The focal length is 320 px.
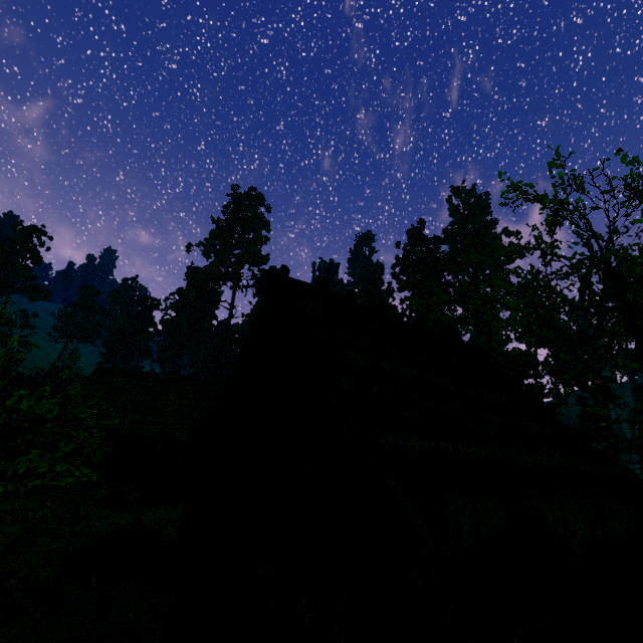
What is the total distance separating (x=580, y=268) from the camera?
909cm

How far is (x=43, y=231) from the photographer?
60.1 meters

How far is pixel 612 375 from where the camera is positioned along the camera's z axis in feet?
34.5

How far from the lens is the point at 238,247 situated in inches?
2559

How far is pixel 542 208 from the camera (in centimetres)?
827

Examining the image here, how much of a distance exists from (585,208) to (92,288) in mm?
77828

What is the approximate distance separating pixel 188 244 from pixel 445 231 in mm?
50995

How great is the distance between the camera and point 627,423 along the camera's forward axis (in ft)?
32.7

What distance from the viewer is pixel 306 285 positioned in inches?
316

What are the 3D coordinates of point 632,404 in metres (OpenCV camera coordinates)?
(70.97, 18.92, 73.38)

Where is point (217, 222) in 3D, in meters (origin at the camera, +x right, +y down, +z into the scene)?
(-21.85, -20.80, 67.56)

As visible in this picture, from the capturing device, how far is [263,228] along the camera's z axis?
222ft

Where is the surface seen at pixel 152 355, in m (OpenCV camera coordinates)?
(-41.83, 8.32, 79.44)

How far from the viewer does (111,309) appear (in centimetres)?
7056
